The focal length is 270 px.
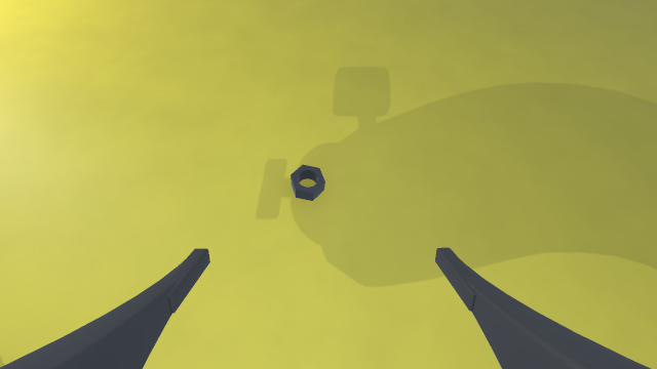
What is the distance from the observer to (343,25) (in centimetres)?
38.4

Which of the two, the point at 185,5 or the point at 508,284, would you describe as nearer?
the point at 508,284

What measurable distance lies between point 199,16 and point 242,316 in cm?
38.1

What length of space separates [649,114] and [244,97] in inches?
19.28

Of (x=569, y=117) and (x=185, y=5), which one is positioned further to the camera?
(x=185, y=5)

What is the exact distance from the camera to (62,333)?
0.165 meters

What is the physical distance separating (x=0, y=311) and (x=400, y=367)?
0.252 m

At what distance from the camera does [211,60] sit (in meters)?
0.316

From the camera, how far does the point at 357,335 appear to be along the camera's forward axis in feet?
0.585

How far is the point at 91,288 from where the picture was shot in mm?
179

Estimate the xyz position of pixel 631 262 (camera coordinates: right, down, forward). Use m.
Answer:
(0.252, 0.065, 0.225)

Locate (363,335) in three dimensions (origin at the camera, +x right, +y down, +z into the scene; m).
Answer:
(0.023, 0.100, 0.179)

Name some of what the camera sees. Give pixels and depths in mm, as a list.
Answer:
- nut (307, 174): 235 mm

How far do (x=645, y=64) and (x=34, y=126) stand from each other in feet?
2.500

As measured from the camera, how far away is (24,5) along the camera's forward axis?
13.43 inches

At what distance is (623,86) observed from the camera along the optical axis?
364 millimetres

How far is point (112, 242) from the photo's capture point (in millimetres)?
196

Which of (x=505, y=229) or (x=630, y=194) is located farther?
(x=630, y=194)
